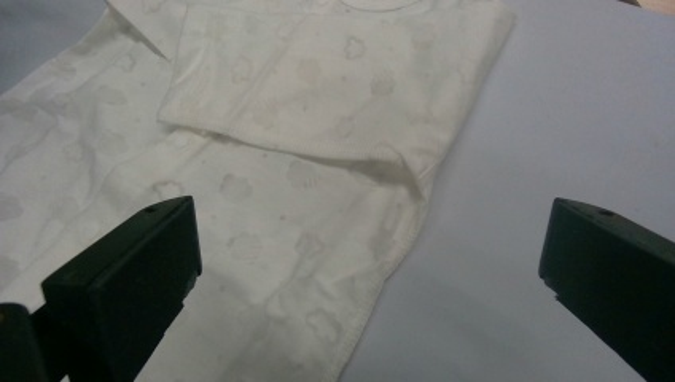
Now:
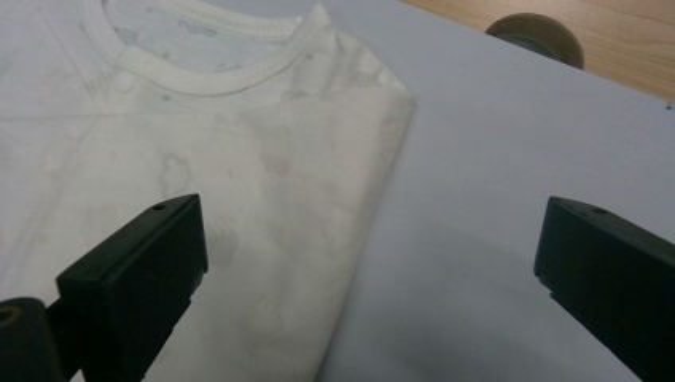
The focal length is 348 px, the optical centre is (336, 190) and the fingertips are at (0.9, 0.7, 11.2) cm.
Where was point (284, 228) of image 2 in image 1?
[429, 73]
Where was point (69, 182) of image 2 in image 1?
[292, 44]
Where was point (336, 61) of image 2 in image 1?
out of view
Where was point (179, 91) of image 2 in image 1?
[356, 7]
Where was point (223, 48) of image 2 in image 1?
out of view
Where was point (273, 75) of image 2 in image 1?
[418, 1]
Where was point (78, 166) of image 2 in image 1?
[297, 36]
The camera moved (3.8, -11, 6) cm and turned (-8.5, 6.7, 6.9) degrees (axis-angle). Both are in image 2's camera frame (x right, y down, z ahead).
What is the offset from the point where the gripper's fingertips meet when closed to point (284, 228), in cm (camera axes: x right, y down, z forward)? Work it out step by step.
Same point in image 1: (429, 73)
Lens distortion: small
Without the rotation = (429, 73) rotated by (8.5, -6.7, -6.9) degrees = (373, 7)
Disparity in y = 7 − 228 = -221 px
Pixels from centre = 7 − 190 = -183 px
Depth = (focal length × move down − pixels from centre × move ahead) ÷ disparity = (348 × (-11) − (-183) × 6) ÷ (-221) = (-3828 − (-1098)) ÷ (-221) = -2730 ÷ (-221) = 12.4 cm
Right of the camera = (x − centre x) × depth ÷ focal length = (284 − 336) × 12.4 ÷ 348 = -1.9 cm
Down from the camera = (y − centre y) × depth ÷ focal length = (228 − 190) × 12.4 ÷ 348 = 1.4 cm
Offset = (right, down, depth) − fingertips = (-1.9, 1.4, 12.4) − (0.9, 0.7, 11.2) = (-2.8, 0.7, 1.2) cm
Between the fingers? maybe
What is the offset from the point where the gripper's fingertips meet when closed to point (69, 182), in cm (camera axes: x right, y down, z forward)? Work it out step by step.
Same point in image 1: (292, 44)
Lens distortion: small
Without the rotation = (292, 44) rotated by (8.5, -6.7, -6.9) degrees = (222, -16)
Disparity in y = -16 − 182 = -198 px
Pixels from centre = -16 − 190 = -206 px
Depth = (focal length × move down − pixels from centre × move ahead) ÷ disparity = (348 × (-11) − (-206) × 6) ÷ (-198) = (-3828 − (-1236)) ÷ (-198) = -2592 ÷ (-198) = 13.1 cm
Right of the camera = (x − centre x) × depth ÷ focal length = (69 − 336) × 13.1 ÷ 348 = -10.1 cm
Down from the camera = (y − centre y) × depth ÷ focal length = (182 − 190) × 13.1 ÷ 348 = -0.3 cm
Offset = (right, down, depth) − fingertips = (-10.1, -0.3, 13.1) − (0.9, 0.7, 11.2) = (-11.0, -1.0, 1.9) cm
Between the fingers? no
